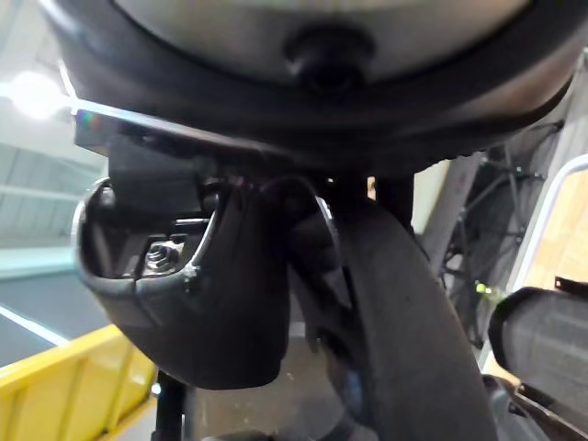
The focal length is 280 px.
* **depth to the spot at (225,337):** 6.3 cm
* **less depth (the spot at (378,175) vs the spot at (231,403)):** the spot at (378,175)
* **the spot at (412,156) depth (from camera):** 6.5 cm
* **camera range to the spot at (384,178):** 8.6 cm
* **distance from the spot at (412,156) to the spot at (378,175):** 0.9 cm
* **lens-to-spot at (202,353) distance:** 6.4 cm
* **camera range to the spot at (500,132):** 6.1 cm
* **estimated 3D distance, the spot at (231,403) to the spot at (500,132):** 10.6 cm
